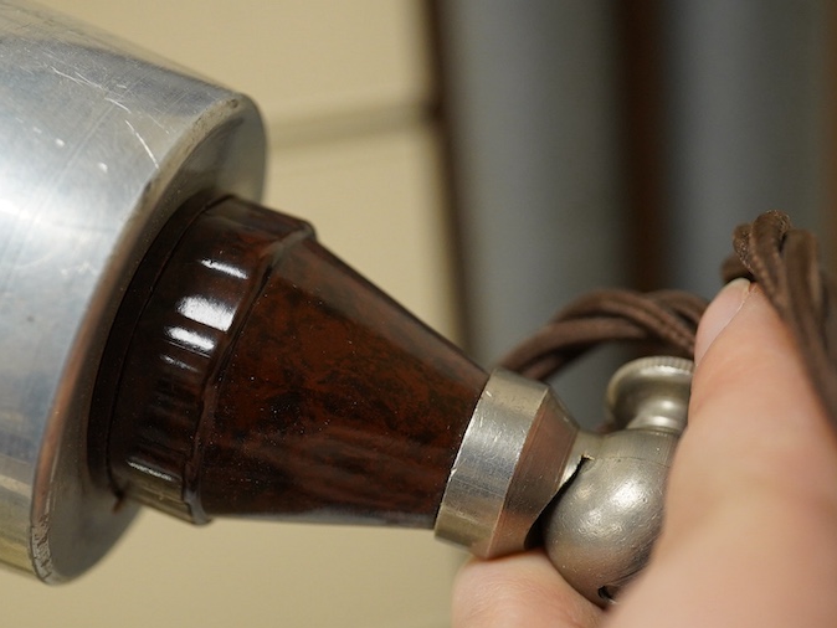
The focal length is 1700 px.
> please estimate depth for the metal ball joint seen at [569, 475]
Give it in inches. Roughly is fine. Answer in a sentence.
The z-distance from the camera to the metal ball joint seen at [569, 475] is 8in.
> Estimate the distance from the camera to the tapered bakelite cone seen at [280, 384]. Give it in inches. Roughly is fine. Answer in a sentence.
The range from the camera to the tapered bakelite cone seen at [280, 384] is 8in.
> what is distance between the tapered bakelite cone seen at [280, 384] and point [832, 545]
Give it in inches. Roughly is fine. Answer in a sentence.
The distance from the tapered bakelite cone seen at [280, 384] to point [832, 545] is 3in.
